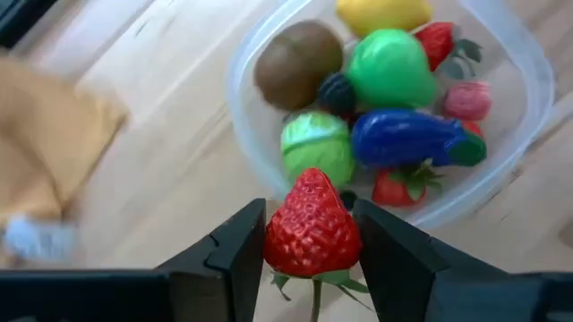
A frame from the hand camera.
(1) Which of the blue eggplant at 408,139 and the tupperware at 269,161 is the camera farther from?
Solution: the tupperware
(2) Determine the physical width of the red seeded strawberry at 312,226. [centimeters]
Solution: approximately 3.0 centimeters
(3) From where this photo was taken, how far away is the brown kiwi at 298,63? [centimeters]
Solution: approximately 19.1 centimeters
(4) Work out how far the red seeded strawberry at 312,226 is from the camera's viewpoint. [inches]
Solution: approximately 3.4 inches
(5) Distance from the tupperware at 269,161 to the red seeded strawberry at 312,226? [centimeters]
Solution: approximately 15.4 centimeters
